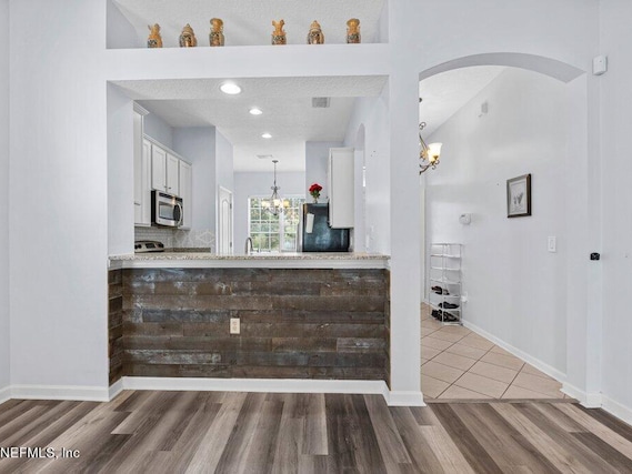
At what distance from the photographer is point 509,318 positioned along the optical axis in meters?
3.63

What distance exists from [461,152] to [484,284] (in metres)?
1.73

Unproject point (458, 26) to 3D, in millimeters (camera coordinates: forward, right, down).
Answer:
(2421, 948, -1410)

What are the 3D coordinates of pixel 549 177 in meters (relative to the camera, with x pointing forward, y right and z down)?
(3.03, 1.94, -0.50)

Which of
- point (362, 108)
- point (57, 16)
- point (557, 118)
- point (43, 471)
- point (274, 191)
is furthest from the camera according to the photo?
point (274, 191)

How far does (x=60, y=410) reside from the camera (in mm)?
2301

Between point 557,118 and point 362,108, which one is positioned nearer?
point 557,118

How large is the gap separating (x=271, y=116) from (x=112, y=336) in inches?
128

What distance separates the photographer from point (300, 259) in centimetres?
252

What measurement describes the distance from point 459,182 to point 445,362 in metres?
2.49

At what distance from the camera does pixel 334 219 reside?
4.07 m

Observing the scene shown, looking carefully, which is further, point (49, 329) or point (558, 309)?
point (558, 309)

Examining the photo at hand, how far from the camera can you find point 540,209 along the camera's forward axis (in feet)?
10.3

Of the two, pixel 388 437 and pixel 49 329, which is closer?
pixel 388 437

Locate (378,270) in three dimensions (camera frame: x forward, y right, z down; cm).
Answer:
(259, 45, 24)

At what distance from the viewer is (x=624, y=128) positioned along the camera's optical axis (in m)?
2.24

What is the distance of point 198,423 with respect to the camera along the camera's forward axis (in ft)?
7.04

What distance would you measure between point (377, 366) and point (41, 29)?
333 centimetres

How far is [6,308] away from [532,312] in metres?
4.15

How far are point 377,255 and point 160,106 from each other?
340cm

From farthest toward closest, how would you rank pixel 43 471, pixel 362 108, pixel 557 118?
pixel 362 108 > pixel 557 118 > pixel 43 471

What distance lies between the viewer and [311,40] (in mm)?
2508

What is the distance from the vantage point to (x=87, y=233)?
8.06 feet
